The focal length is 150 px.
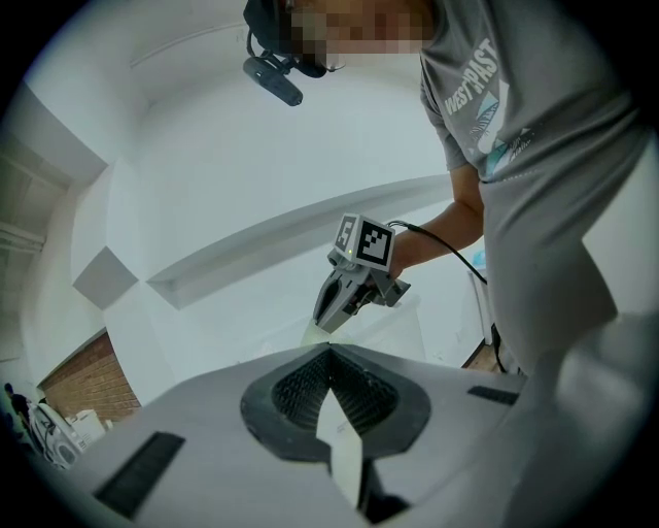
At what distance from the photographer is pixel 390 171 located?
683 millimetres

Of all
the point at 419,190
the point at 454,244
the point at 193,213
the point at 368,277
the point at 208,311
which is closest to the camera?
the point at 368,277

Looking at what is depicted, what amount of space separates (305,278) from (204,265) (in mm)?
487

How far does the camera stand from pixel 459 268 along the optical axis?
932 mm

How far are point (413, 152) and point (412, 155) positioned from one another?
3.6 centimetres

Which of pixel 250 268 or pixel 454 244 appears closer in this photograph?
pixel 454 244

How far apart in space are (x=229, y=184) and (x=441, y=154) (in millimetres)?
1324

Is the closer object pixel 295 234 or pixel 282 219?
pixel 282 219

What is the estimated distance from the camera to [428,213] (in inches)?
36.47

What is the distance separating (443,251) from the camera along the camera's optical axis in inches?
10.39

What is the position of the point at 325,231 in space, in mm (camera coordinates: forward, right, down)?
(754, -24, -170)

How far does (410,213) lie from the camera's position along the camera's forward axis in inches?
34.92

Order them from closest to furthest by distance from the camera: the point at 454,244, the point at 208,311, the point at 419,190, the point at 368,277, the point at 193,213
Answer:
the point at 368,277 → the point at 454,244 → the point at 193,213 → the point at 208,311 → the point at 419,190

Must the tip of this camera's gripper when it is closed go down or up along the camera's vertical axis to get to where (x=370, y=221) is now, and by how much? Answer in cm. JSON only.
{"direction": "up", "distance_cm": 11.4}

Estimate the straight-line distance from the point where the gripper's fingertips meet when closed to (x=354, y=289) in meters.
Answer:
0.115

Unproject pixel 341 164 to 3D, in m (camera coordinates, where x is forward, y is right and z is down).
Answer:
(0.617, 0.046, -0.451)

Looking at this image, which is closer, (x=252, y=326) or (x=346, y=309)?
(x=346, y=309)

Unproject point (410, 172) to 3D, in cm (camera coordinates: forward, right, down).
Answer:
(71.8, 43.2, -50.8)

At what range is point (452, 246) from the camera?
26.3cm

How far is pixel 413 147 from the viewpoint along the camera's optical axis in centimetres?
75.1

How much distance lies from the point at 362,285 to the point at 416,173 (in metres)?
0.860

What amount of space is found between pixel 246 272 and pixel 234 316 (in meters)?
0.208

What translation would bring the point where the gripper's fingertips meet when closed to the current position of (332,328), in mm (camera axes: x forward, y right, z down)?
(124, -6, 45)

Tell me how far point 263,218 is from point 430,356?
120.6 centimetres

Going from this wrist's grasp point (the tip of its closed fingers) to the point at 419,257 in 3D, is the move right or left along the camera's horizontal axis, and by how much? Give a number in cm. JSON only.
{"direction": "right", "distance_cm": 15.4}

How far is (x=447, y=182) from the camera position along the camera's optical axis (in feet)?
3.340

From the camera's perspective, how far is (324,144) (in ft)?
1.981
